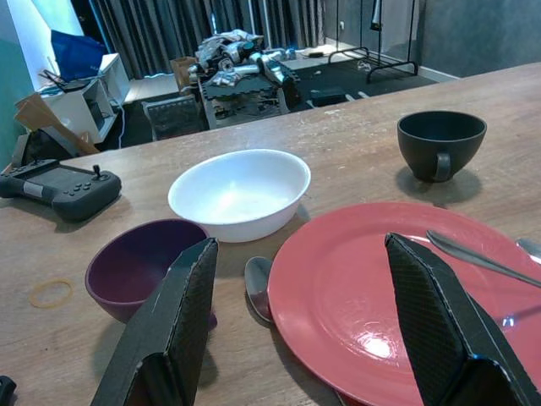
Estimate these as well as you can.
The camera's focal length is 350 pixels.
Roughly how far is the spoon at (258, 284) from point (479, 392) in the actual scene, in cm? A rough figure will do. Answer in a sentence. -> Measured point to point, the spoon at (258, 284) and point (479, 392) are 24 centimeters apart.
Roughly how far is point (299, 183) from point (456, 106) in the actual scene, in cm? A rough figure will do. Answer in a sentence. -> Measured point to point, point (299, 183) and point (456, 106) are 41 centimeters apart.
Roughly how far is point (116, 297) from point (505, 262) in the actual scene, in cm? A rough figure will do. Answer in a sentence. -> Measured point to point, point (116, 297) and point (505, 262) are 32 centimeters apart.
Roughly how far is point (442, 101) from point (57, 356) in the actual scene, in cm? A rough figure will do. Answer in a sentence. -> Measured point to point, point (442, 101) and point (57, 356) are 70 centimeters apart.
